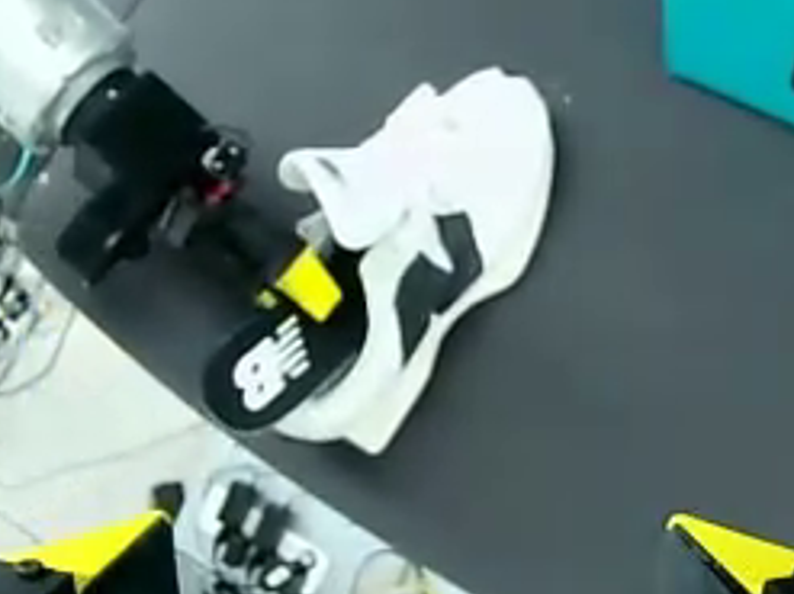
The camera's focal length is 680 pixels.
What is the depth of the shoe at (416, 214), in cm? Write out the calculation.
Physical size ≈ 20.5 cm
Opposite edges: (414, 400), (418, 92)
Size in pixels = √((418 − 414)² + (400 − 92)²) = 308 px
Distance from the camera = focal length × physical size ÷ size in pixels = 680 × 20.5 ÷ 308 = 45.3 cm
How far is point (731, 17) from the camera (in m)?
0.367
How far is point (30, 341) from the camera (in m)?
1.645
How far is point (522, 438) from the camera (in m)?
0.451
